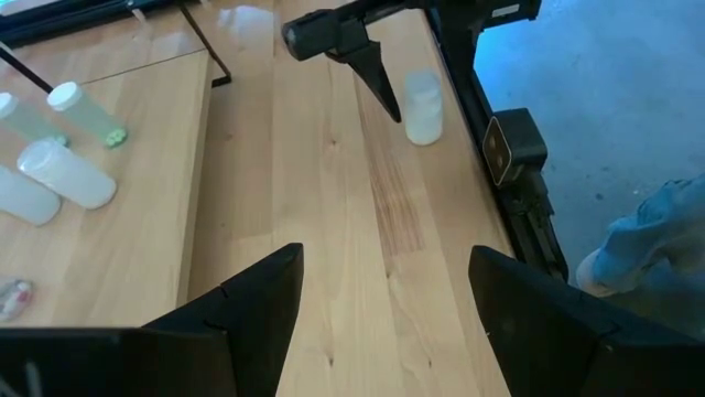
Quick check: width of the bottle seen at (69, 100)?
0.027 metres
the depth at the bottle seen at (69, 100)?
0.304 metres
